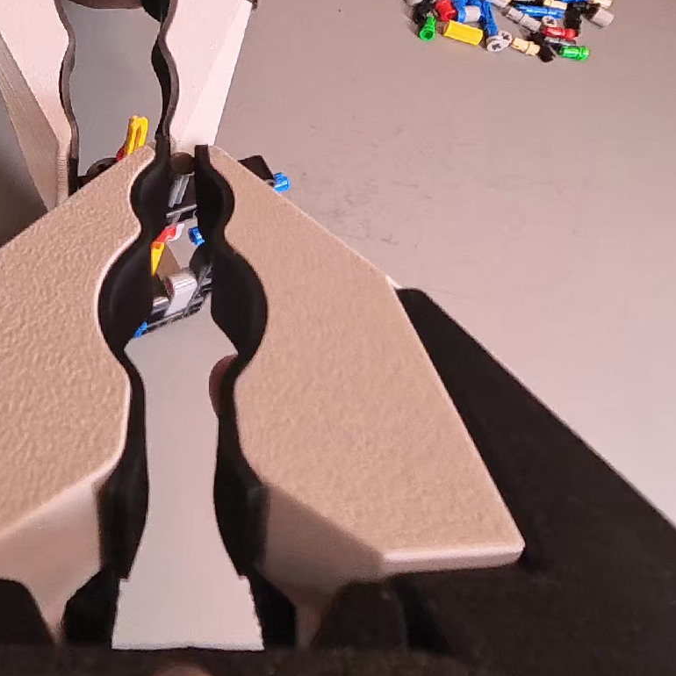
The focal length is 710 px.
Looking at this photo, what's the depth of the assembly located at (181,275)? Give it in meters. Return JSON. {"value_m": 0.228}
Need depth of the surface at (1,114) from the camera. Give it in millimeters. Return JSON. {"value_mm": 240}
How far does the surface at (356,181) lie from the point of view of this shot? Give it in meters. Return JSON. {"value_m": 0.287}
